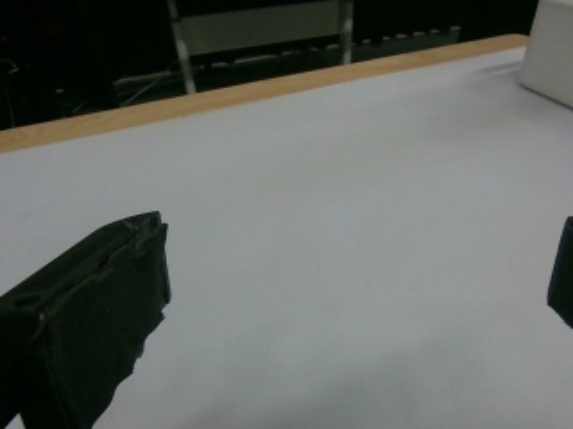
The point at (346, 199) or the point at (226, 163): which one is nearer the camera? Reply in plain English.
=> the point at (346, 199)
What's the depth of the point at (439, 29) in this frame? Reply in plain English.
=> 253.8 centimetres or so.
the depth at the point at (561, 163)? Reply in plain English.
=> 31.3 centimetres.
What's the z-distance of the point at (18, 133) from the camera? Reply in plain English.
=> 44.1 centimetres from the camera.
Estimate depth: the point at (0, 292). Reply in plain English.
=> Around 24.6 centimetres.
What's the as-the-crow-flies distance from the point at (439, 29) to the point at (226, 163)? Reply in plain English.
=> My estimate is 273.6 centimetres.
